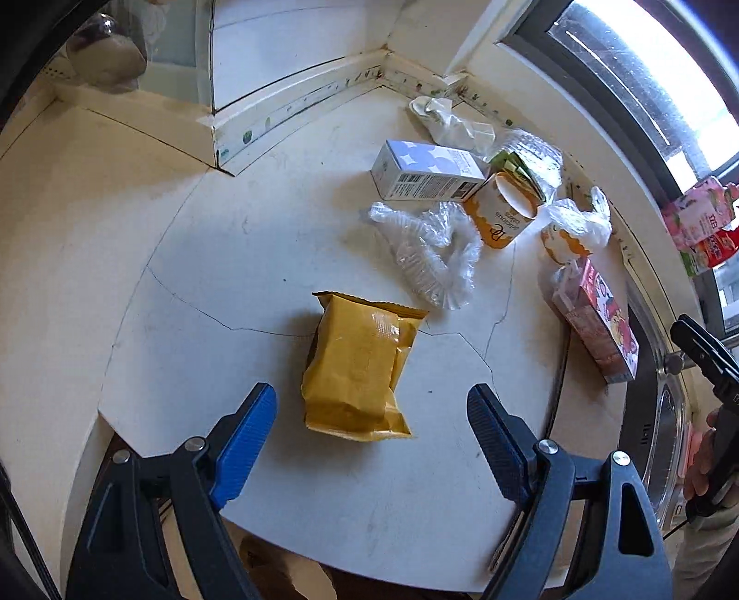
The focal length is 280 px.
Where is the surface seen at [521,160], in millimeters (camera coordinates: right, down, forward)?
(137, -136, 200)

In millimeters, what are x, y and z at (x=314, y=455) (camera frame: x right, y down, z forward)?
(-30, 79, 143)

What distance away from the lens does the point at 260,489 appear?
12.8 centimetres

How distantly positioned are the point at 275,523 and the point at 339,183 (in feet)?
0.774

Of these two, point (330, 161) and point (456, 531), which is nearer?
point (456, 531)

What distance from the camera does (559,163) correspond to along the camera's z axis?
26.7 centimetres

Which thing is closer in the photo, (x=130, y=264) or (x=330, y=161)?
(x=130, y=264)

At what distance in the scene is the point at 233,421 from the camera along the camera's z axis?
84 mm

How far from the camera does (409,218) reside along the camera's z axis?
7.12 inches

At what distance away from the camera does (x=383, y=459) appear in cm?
15.3

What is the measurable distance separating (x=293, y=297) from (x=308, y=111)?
0.191 meters

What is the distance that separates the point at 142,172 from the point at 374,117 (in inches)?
9.01

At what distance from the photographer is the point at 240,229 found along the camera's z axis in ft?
0.554

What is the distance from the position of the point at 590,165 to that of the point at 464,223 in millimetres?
362

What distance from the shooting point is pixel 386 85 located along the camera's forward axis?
27.5 cm

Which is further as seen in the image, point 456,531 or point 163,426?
point 456,531

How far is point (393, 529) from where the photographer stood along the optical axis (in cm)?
14.0
